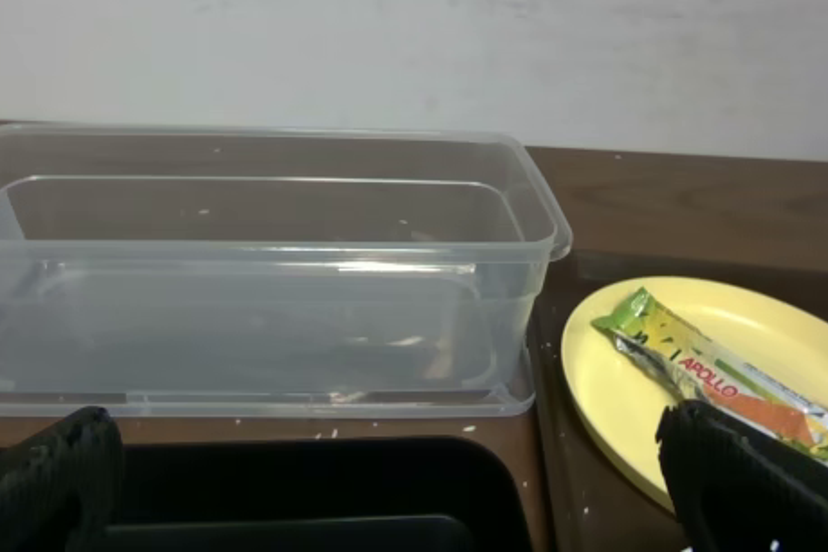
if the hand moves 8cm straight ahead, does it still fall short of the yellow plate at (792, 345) Yes.
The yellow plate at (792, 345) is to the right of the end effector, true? Yes.
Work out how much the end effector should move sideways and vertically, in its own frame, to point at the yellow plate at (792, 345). Right 24.1cm, then down 14.2cm.
